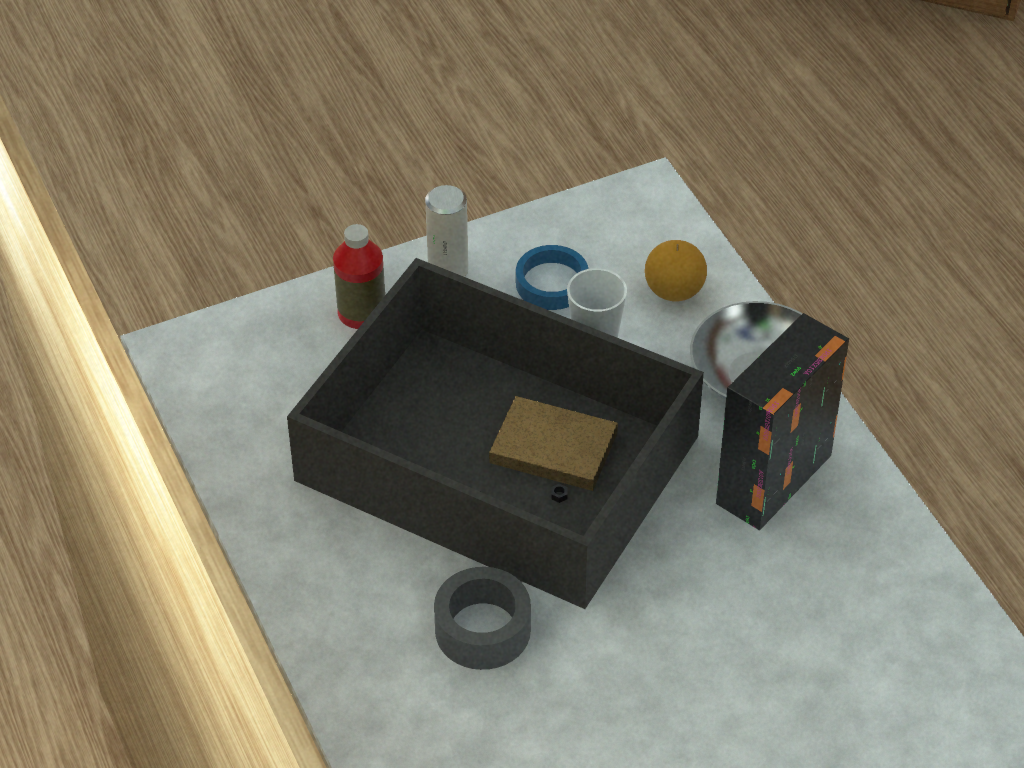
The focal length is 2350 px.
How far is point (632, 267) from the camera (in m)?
3.10
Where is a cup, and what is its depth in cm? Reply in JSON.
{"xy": [597, 299], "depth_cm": 298.2}
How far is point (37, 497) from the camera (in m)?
3.81
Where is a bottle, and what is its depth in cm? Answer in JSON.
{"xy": [358, 276], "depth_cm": 296.0}
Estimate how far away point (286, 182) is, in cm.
429.6
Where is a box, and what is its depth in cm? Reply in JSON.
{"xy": [553, 443], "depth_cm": 287.2}
